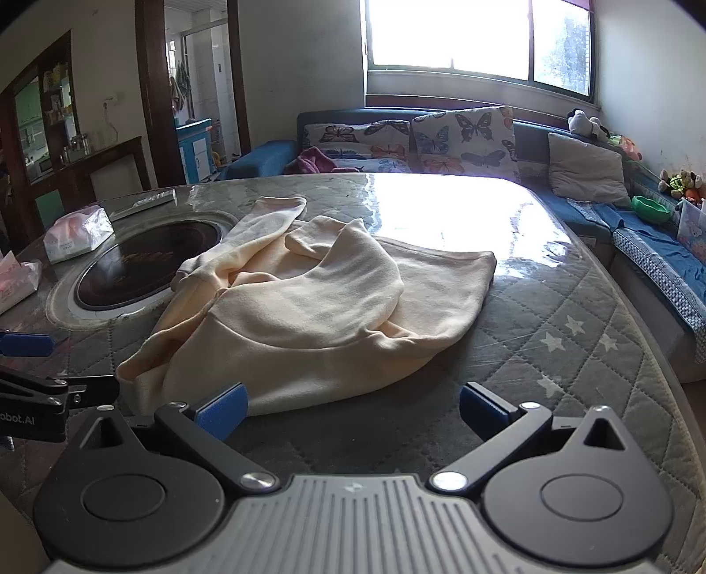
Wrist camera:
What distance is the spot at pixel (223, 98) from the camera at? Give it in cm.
Maybe 344.2 centimetres.

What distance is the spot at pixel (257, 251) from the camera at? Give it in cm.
Maybe 31.6 centimetres.

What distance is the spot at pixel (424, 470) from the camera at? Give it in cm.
Maybe 16.1 centimetres.

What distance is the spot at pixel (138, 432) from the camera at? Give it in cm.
Maybe 7.3 centimetres.

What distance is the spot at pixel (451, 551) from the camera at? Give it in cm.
Maybe 3.9 centimetres.

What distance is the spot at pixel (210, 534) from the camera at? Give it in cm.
Maybe 4.1 centimetres.

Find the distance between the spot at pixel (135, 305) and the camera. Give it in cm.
Depth: 30.0 centimetres.

